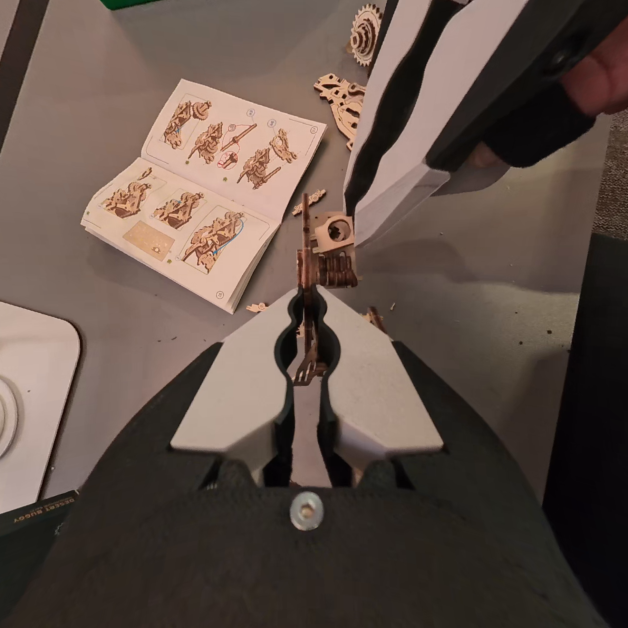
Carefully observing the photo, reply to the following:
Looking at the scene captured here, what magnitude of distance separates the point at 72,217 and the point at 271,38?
260 mm

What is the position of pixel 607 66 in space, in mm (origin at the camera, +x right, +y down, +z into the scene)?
(81, -68, 80)

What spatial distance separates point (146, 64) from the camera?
0.935 feet

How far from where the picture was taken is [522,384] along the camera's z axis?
0.631 ft

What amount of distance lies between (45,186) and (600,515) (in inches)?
21.48

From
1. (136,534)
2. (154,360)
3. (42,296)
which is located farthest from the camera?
(42,296)

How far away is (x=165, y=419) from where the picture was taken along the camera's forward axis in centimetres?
6.8

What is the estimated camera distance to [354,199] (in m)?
0.15

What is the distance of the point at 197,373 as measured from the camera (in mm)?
82

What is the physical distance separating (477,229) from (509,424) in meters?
0.14

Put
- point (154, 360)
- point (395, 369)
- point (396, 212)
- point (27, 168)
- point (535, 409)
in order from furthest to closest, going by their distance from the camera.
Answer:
point (27, 168) → point (154, 360) → point (535, 409) → point (396, 212) → point (395, 369)

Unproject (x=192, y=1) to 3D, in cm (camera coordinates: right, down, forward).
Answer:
(-12.3, -31.4, 28.4)

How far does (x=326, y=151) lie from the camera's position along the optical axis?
0.783 ft

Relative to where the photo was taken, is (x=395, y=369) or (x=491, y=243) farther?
(x=491, y=243)

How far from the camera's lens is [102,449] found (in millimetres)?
244

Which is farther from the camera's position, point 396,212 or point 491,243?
point 491,243

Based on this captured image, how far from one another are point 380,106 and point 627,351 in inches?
8.65

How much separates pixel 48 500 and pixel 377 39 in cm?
38.0

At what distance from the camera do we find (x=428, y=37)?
0.334 feet

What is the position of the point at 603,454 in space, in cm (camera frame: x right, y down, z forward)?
(18.5, 9.0, 18.0)

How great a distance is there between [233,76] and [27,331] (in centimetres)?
31.9

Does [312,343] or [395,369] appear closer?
[395,369]

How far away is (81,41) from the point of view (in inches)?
12.05
